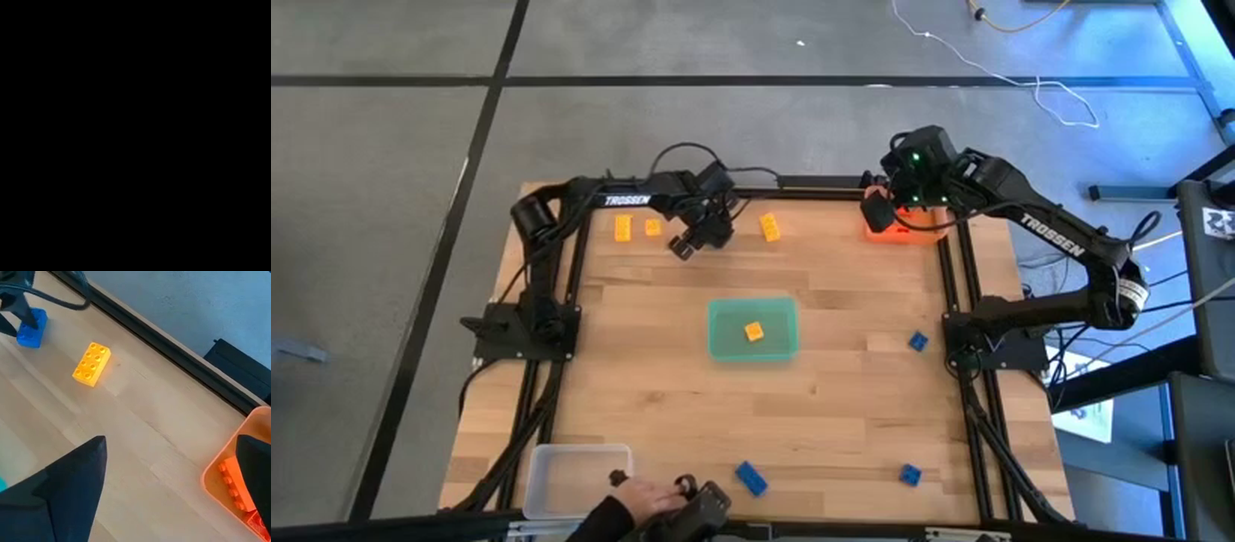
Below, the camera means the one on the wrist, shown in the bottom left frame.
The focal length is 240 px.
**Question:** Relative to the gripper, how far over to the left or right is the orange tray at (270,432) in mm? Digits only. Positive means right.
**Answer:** 154

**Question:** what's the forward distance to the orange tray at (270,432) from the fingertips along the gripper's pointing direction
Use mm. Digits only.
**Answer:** 199

